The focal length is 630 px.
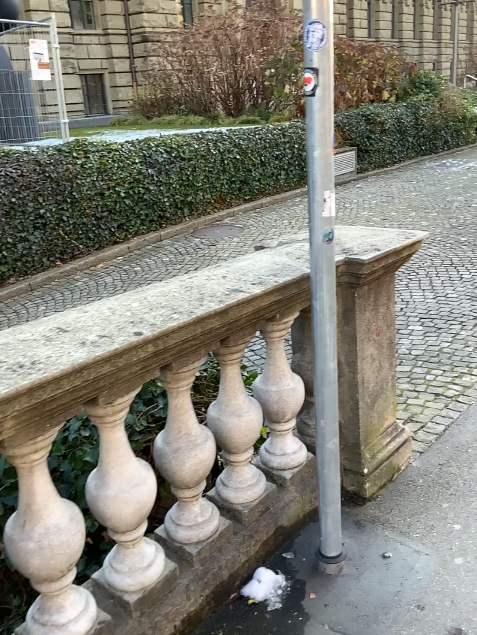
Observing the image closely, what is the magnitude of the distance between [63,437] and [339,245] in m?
1.22

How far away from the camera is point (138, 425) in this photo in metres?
1.97

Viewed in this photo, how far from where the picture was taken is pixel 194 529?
6.80 ft

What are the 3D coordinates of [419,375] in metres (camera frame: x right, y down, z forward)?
(1.11, 0.36, 3.84)

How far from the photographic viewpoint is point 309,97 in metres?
1.65

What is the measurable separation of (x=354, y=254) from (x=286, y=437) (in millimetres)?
766

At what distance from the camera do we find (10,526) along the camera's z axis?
5.16 ft

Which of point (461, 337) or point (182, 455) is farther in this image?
point (461, 337)

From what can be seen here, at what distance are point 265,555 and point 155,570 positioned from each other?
0.51 m

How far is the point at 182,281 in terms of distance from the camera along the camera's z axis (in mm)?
1932

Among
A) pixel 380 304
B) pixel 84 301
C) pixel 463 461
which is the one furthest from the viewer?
pixel 463 461

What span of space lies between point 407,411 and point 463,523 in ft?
3.23

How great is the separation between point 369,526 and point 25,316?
1567 mm

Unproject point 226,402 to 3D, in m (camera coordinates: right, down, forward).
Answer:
(-0.04, 0.29, 2.14)

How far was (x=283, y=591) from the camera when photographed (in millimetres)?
2120

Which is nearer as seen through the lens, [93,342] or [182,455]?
[93,342]

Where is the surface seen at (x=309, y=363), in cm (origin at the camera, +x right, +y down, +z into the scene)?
(29, 19, 255)

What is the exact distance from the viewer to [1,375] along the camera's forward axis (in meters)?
1.32

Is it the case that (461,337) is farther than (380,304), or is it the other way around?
(461,337)

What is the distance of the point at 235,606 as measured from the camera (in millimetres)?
2095

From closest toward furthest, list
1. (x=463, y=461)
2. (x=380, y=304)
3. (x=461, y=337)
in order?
(x=380, y=304) → (x=463, y=461) → (x=461, y=337)

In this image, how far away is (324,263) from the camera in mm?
2000

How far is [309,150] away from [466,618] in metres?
1.54
